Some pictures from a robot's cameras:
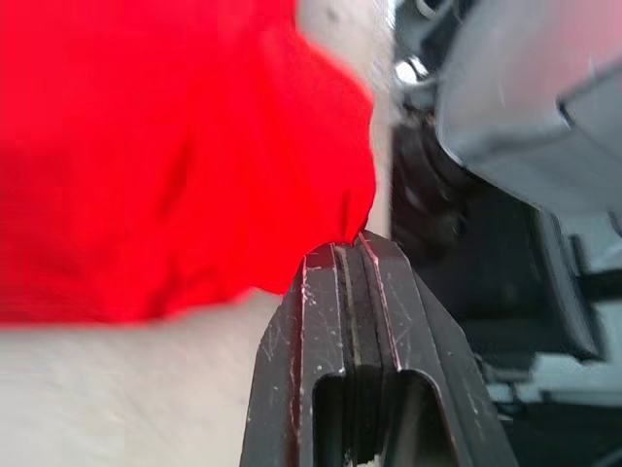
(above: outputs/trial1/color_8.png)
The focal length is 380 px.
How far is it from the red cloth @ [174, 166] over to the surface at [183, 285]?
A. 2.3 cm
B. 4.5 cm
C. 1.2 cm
B
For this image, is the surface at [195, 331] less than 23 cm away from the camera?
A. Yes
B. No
A
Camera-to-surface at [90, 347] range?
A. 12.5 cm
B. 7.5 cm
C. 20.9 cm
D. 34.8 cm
A
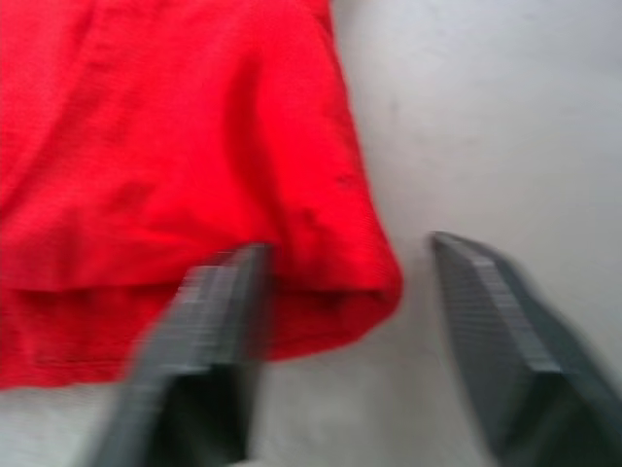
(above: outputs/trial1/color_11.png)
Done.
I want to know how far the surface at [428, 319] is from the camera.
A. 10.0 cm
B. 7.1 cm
A
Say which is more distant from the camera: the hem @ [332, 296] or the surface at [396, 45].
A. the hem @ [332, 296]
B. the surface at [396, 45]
B
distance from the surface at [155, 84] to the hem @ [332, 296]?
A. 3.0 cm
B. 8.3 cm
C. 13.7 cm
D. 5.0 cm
B
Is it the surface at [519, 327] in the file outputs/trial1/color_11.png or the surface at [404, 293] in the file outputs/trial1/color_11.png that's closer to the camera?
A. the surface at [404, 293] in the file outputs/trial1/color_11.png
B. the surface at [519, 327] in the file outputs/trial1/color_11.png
B
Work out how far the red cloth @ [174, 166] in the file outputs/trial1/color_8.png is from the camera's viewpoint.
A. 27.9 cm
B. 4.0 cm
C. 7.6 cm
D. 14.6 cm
D
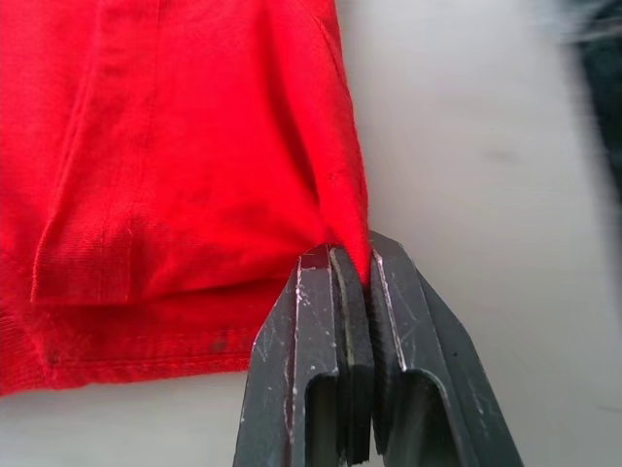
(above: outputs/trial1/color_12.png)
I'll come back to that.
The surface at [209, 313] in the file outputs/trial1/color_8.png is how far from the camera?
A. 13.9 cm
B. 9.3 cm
A
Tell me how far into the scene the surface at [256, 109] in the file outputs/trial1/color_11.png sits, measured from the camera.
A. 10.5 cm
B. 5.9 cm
A
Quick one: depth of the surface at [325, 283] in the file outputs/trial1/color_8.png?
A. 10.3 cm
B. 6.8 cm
B
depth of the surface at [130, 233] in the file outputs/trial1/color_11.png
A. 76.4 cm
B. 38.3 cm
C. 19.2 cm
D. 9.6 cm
D
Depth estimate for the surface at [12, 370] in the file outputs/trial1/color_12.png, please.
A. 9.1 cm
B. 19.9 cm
A
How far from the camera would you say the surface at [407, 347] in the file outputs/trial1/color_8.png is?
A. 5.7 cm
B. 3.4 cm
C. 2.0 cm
A
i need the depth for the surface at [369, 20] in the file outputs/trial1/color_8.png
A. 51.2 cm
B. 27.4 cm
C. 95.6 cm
B
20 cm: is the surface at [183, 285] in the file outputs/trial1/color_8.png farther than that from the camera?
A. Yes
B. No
B
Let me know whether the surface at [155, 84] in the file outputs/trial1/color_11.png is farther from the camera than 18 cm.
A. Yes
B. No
B
